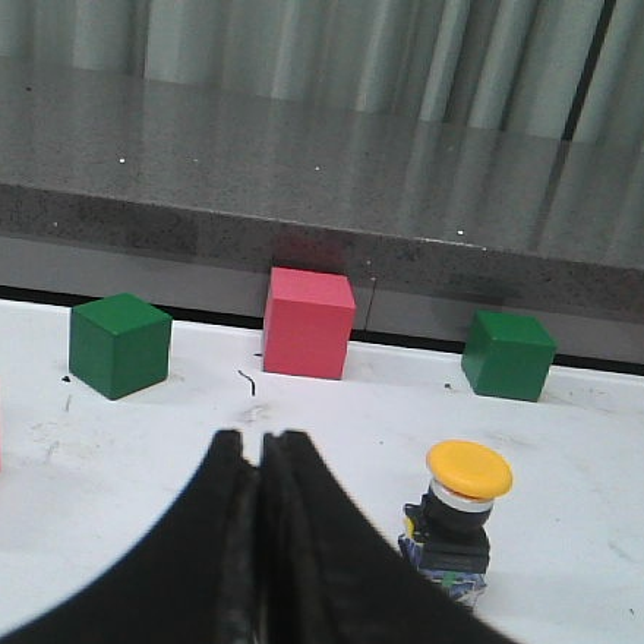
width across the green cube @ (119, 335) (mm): 64
